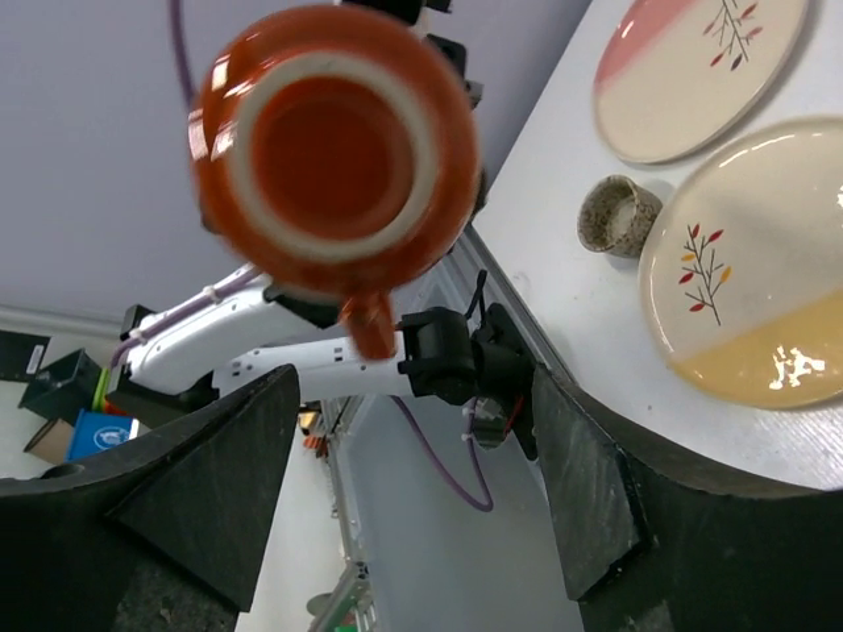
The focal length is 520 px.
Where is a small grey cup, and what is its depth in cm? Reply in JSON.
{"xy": [619, 211], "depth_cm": 50.5}
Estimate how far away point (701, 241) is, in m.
0.418
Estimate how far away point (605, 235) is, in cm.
50.7
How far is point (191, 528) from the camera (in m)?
0.083
